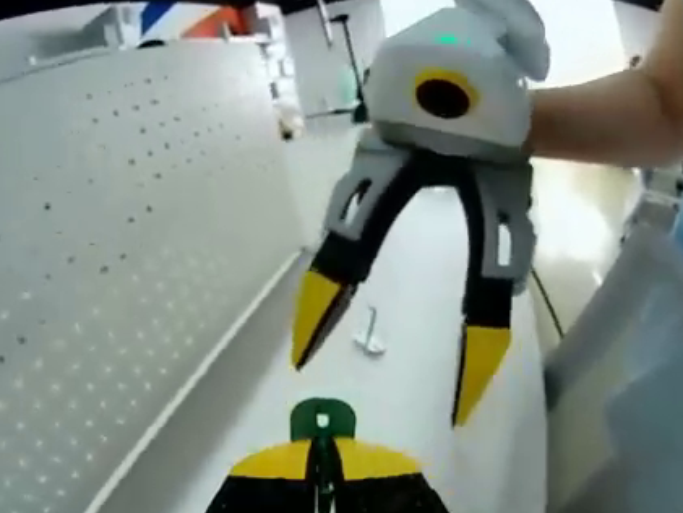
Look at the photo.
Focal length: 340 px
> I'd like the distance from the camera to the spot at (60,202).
About 21.3 centimetres
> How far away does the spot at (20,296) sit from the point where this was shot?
About 17.7 centimetres
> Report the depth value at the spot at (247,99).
About 45.4 centimetres
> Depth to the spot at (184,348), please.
About 35.4 centimetres
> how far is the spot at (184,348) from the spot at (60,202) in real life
About 21.4 centimetres
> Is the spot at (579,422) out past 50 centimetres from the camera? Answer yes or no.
No
